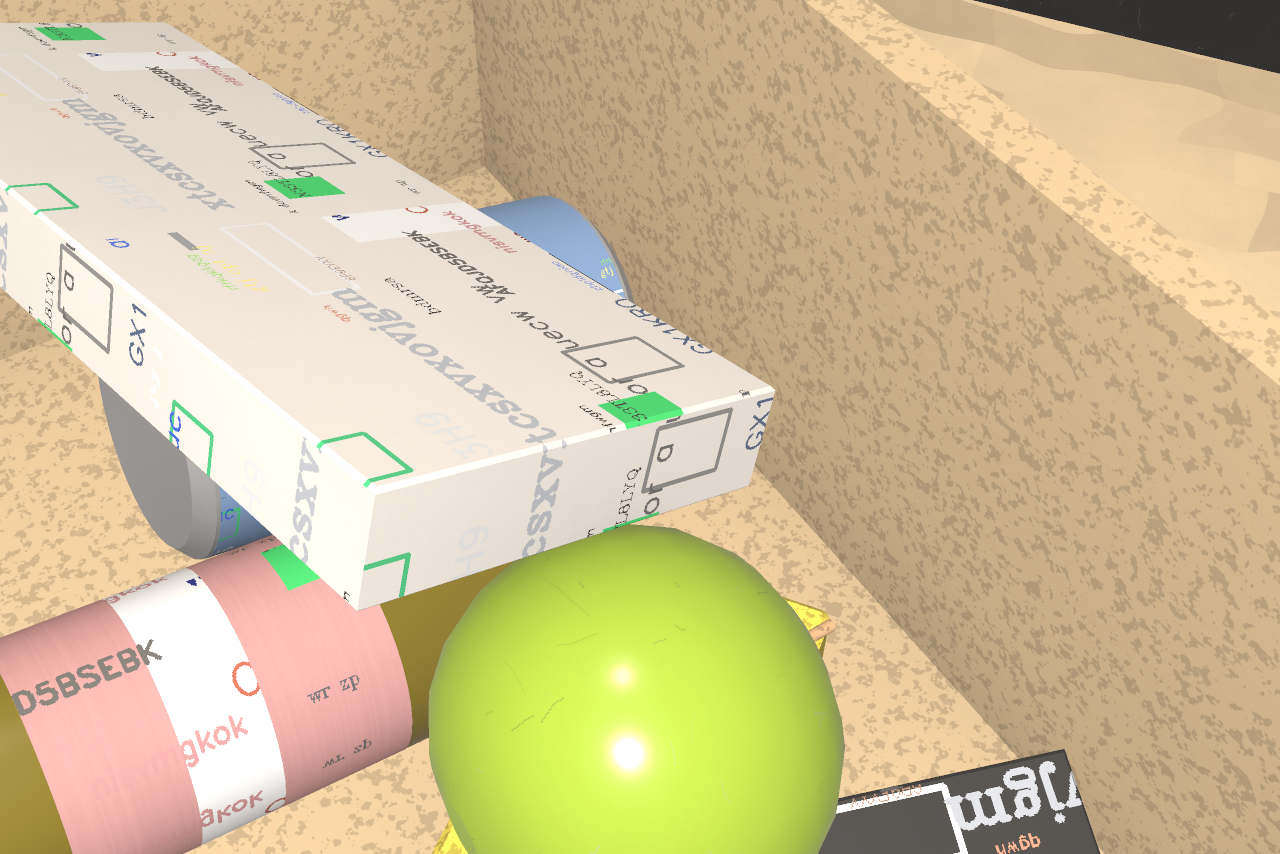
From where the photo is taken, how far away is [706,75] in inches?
15.79

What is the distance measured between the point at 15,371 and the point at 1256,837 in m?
0.389

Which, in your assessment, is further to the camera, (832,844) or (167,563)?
(167,563)

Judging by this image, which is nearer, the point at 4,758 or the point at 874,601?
the point at 4,758

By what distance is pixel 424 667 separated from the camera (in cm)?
33.9

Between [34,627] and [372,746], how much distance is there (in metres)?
0.076

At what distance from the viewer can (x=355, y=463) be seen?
233 mm

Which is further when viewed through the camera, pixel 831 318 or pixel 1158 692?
pixel 831 318

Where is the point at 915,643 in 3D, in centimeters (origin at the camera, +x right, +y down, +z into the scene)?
(7.8, 6.1, 43.4)

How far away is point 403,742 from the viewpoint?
0.347m

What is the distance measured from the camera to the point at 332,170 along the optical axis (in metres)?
0.345

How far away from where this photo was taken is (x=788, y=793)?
251mm

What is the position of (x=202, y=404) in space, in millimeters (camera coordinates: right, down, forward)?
(-74, -4, 259)

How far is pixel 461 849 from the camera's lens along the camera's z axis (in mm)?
350

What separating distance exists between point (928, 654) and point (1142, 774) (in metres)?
0.079

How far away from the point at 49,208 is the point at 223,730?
110mm

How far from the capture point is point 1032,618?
37.7cm
